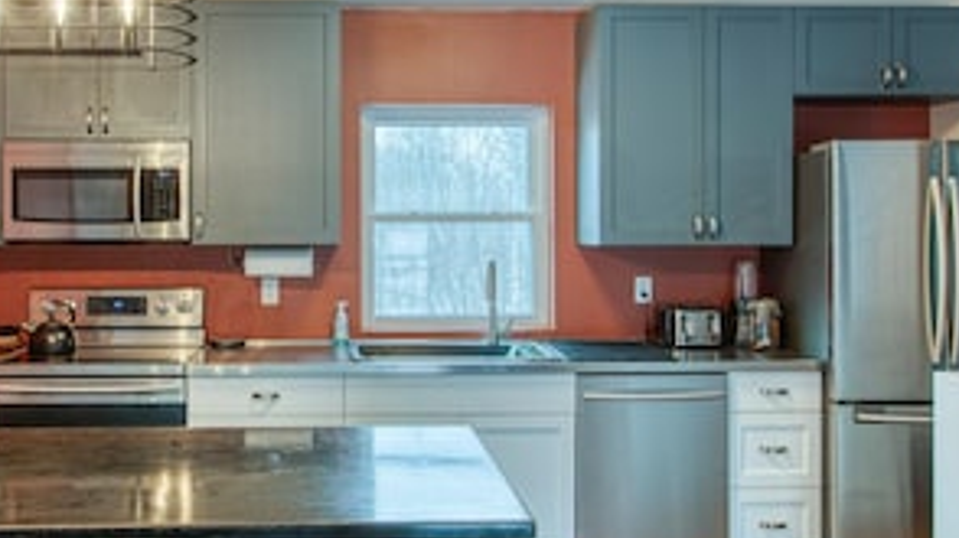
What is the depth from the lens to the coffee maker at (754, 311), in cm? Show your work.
Edge pixels: (753, 260), (753, 352)
Actual size across the view ≈ 38.9 cm
Size in the image = 352 - 260 = 92 px
Focal length ≈ 970 px
Distance from the camera = focal length * actual size / size in the image = 970 * 38.9 / 92 = 410.1 cm
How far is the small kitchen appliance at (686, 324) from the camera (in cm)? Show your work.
Edge pixels: (654, 327), (727, 327)
Actual size across the view ≈ 31.4 cm
Size in the image = 727 - 654 = 73 px
Distance from the camera = focal length * actual size / size in the image = 970 * 31.4 / 73 = 417.2 cm
